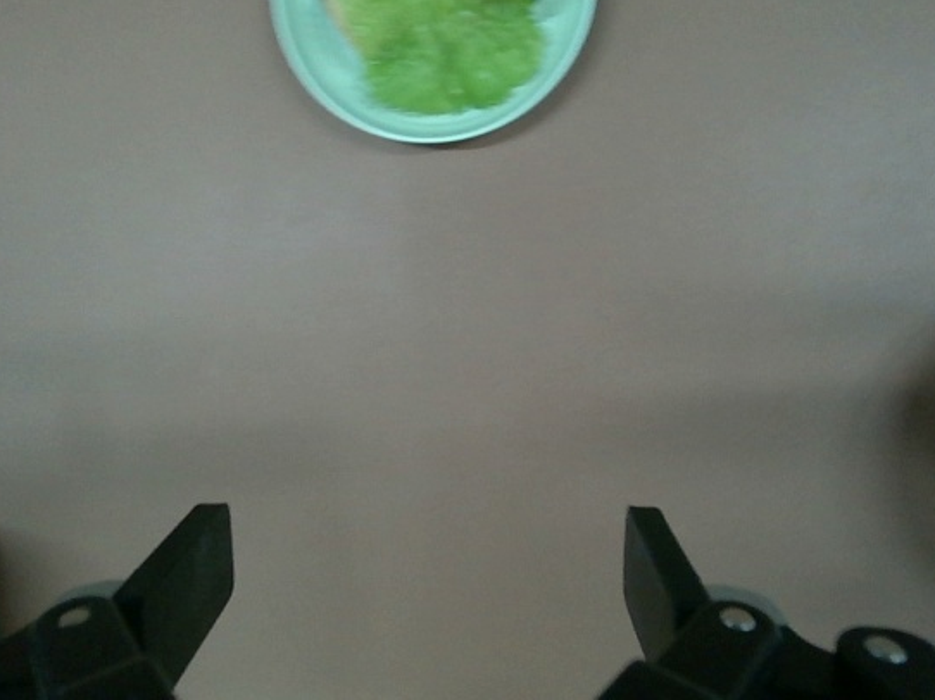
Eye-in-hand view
to point at the plate at column 320, row 54 how must the gripper move in left right and up down
1: right by 8.6 centimetres and down by 19.2 centimetres
2: left by 8.6 centimetres and down by 19.2 centimetres
3: right by 8.6 centimetres and up by 19.2 centimetres
4: left by 8.6 centimetres and up by 19.2 centimetres
4
How far does the arm still need to advance before the fingertips are even with the plate at column 320, row 54?
1: 17.6 centimetres
2: 6.9 centimetres
3: 28.2 centimetres
4: 11.0 centimetres
3
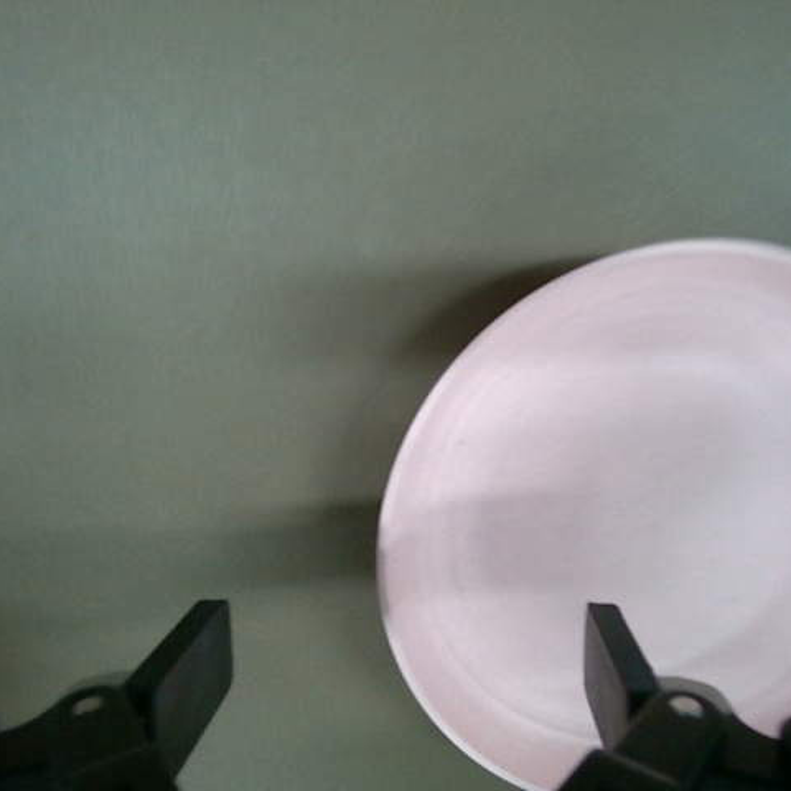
to point at the plate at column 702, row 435 how must the gripper move in left right and up down
1: right by 10.3 centimetres and down by 4.4 centimetres
2: right by 10.3 centimetres and up by 4.4 centimetres
3: left by 10.3 centimetres and down by 4.4 centimetres
4: left by 10.3 centimetres and up by 4.4 centimetres
2
How far does the arm still need to advance before the fingertips are even with the plate?
1: 3.9 centimetres
2: 7.1 centimetres
2
